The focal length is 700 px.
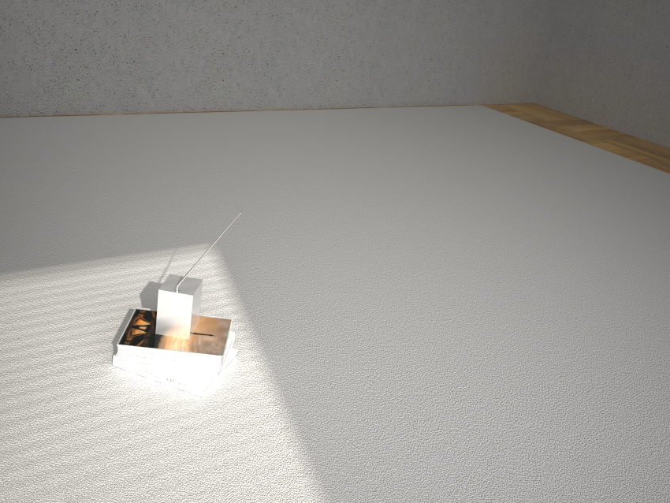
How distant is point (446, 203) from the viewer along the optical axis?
11.0 ft

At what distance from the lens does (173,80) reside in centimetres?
405

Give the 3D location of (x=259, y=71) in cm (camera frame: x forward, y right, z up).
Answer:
(436, -48, 115)

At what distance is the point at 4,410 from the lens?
1654 mm

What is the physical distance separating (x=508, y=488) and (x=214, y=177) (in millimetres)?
2035

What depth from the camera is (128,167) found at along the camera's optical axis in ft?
10.5

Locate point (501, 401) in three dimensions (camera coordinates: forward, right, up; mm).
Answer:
(1958, 456, -407)

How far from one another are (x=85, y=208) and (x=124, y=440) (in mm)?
1338

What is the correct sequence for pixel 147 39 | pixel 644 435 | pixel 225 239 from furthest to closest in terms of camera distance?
pixel 147 39, pixel 225 239, pixel 644 435

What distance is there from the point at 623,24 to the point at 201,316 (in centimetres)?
467

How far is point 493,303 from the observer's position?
2.47 metres

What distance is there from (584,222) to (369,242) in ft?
4.01

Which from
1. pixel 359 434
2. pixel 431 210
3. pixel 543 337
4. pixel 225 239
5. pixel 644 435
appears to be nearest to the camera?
pixel 359 434

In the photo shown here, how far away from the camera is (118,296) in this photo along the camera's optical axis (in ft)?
7.12

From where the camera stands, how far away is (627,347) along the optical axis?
7.64 feet

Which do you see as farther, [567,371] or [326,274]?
[326,274]

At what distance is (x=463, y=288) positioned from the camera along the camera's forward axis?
2548 millimetres

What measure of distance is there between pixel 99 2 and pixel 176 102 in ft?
2.41

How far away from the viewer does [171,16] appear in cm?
388

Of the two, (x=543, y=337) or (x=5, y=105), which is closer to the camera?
(x=543, y=337)

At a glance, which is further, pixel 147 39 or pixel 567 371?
pixel 147 39

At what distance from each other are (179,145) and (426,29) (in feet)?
7.65

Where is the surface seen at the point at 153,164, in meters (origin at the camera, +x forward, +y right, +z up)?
(3.27, -0.86, 0.41)
